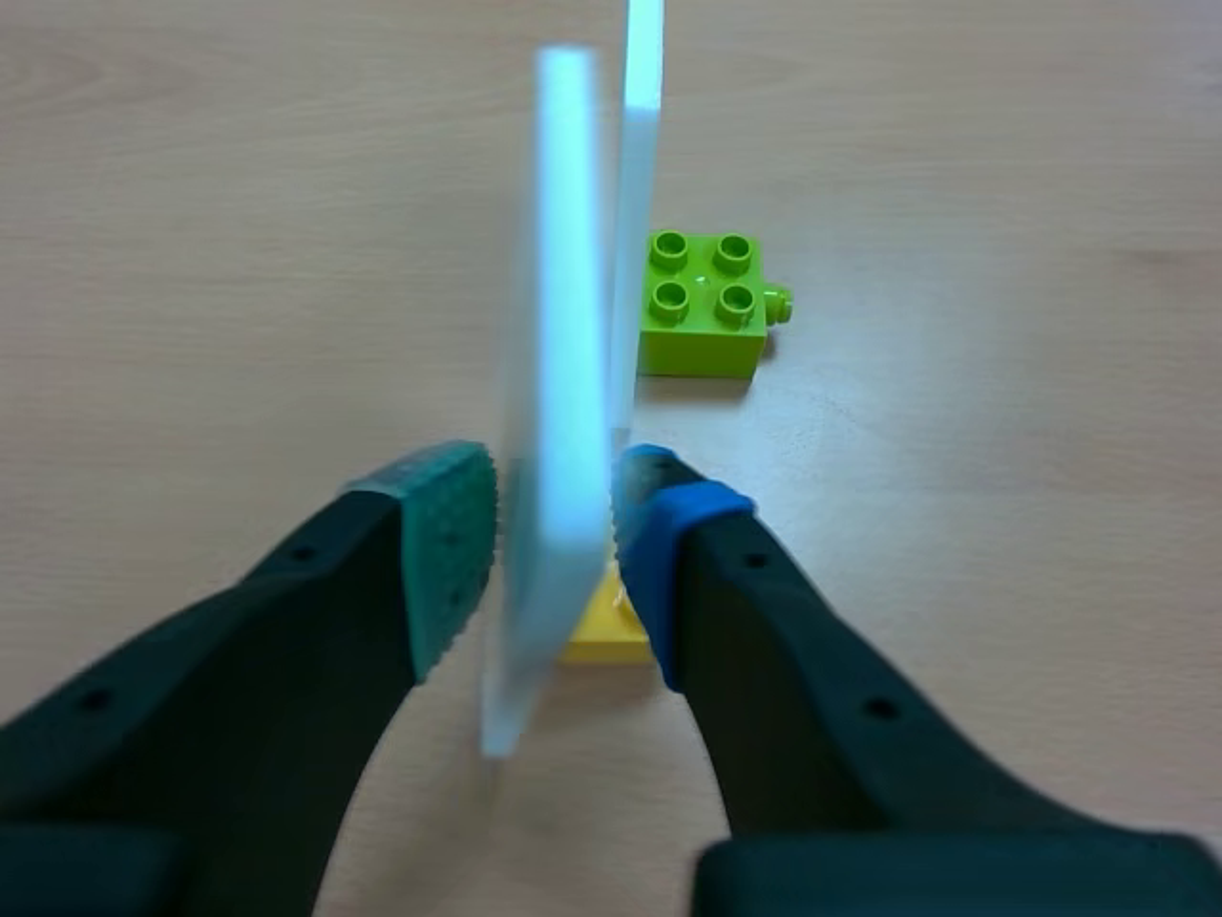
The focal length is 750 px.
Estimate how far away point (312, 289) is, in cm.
22.0
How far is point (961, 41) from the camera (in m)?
0.27
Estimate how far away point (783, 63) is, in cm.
26.7
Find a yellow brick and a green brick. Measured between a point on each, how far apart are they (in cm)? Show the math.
Yellow brick: pixel (602, 627), depth ≈ 15.7 cm
Green brick: pixel (705, 331), depth ≈ 18.2 cm
Offset in the image plane ≈ 7.1 cm
Depth offset = 18.2 - 15.7 = 2.5 cm
Distance = √(offset in the image plane² + depth offset²) = √(7.1² + 2.5²) = 7.5 cm
